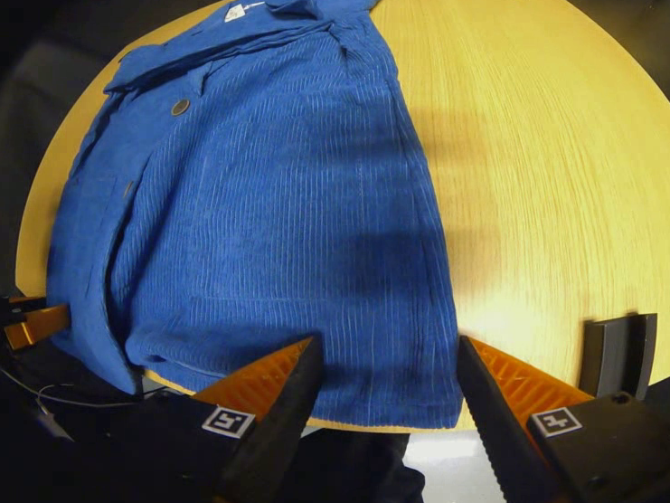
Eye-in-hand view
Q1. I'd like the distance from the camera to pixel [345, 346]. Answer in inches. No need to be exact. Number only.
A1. 5

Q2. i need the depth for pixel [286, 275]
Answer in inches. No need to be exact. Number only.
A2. 6

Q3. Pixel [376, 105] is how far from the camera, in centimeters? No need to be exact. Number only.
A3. 16

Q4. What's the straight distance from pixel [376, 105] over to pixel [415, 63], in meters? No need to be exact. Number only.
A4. 0.08

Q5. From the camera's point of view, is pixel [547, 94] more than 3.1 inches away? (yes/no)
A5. Yes.

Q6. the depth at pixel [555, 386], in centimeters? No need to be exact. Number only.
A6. 8

